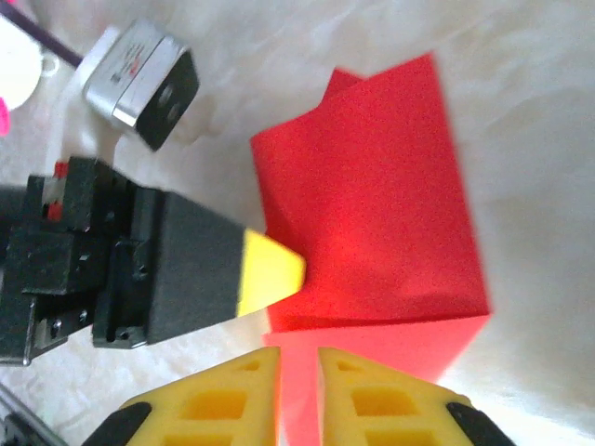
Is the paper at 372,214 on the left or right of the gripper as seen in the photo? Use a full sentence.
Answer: The side of the gripper that the paper at 372,214 is on is the right.
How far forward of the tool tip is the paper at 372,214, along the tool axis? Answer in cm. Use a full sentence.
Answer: In the gripper's forward direction, the gap from the tips to the paper at 372,214 measures 7.1 centimetres.
